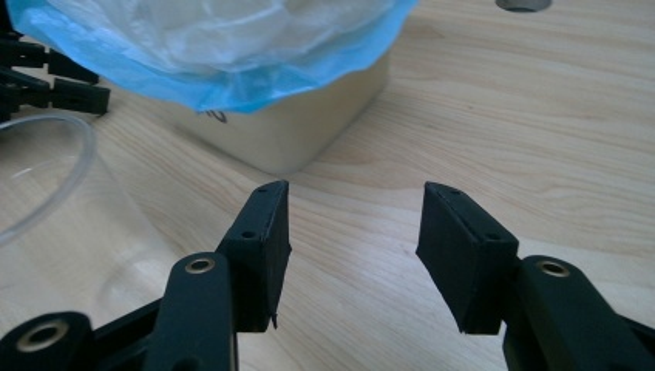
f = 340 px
Question: Work out how far the blue-edged plastic bag seen at 230,53 is from the camera's viewpoint. In inches, please. Format: JSON
Answer: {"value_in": 4.8}

Question: Which is closer: pixel 189,135, pixel 606,197? Format: JSON
Answer: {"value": "pixel 606,197"}

Question: What's the range from the camera to the cup seen at 54,224, in inches? Format: JSON
Answer: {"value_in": 8.9}

Question: Pixel 403,82 — depth, in inches? Format: JSON
Answer: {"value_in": 10.5}

Question: Please tell me the depth of pixel 311,224 as seen from the camera. In inches, please. Format: JSON
Answer: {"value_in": 7.7}

Question: From where this photo was taken, how far away is pixel 515,74, in inches? Format: JSON
Answer: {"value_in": 10.1}

